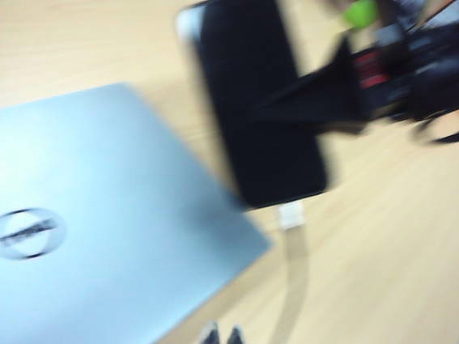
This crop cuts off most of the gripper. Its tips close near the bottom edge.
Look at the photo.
* **the phone at pixel [239, 40] offset from the fingertips along pointing direction:** 21.6 cm
* **measured depth of the silver laptop at pixel [118, 235]:** 28.6 cm
* **the phone at pixel [239, 40] vert. offset from the gripper's centerline, wrist cam:** up by 4.9 cm
